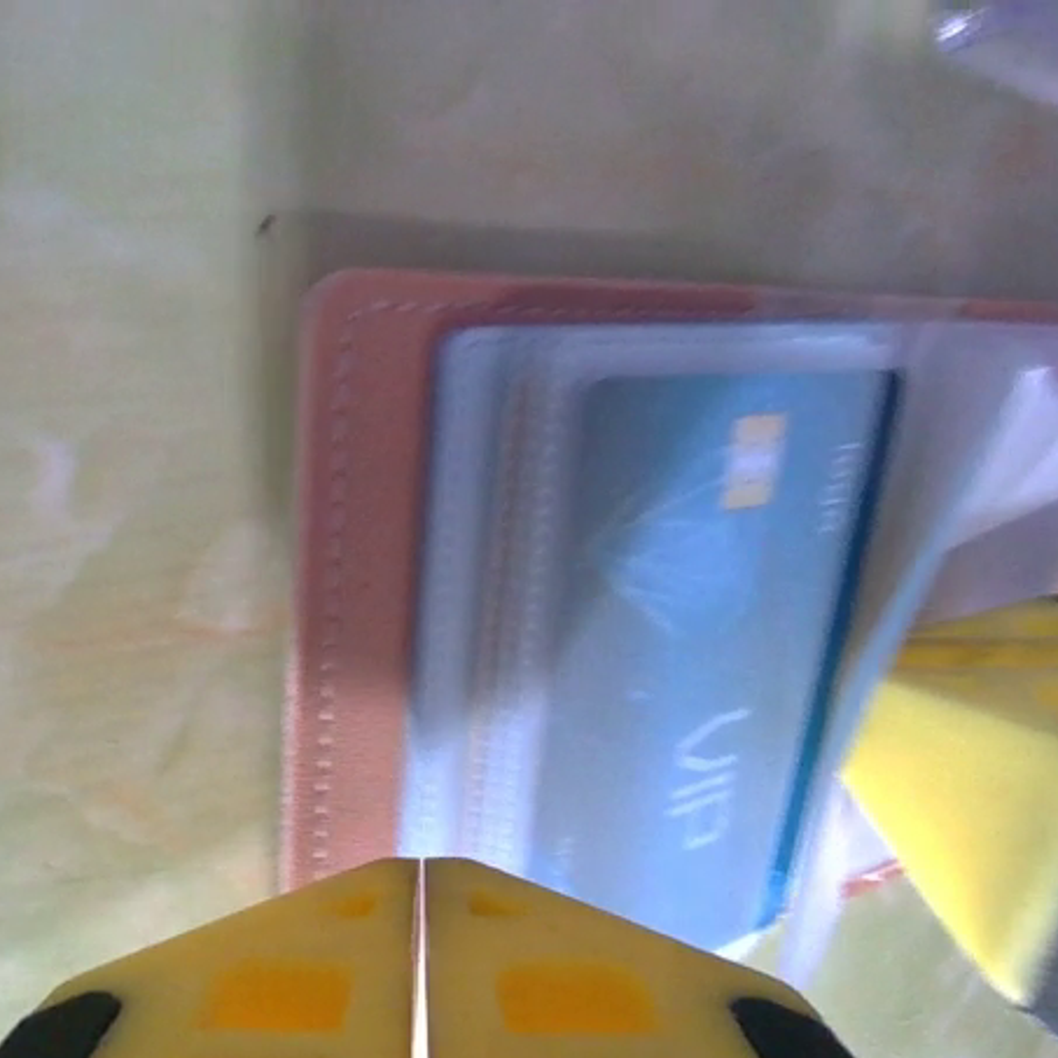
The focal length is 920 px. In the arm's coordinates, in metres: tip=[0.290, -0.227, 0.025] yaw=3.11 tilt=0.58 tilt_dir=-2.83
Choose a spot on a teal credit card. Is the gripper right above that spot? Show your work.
Teal credit card: at (652, 491)
Spot straight below the gripper: (381, 805)
Offset right in the image ≈ 0.031 m
Offset up in the image ≈ 0.033 m
Image right, in the arm's axes = (cos(yaw), sin(yaw)) = (cos(3.11), sin(3.11)) = (-1.000, 0.032)
Image up, in the arm's axes = (-sin(yaw), cos(yaw)) = (-0.032, -1.000)
Move = offset right · image right + offset up · image up = 0.031 · (-1.000, 0.032) + 0.033 · (-0.032, -1.000) = (-0.032, -0.032) m
New position = tip + move = (0.290, -0.227) + (-0.032, -0.032) = (0.258, -0.259) m
Length of the move = √((-0.032)² + (-0.032)²) = 0.045 m
Lined up (within 0.02 m)? 0.045 ≥ 0.02, so no
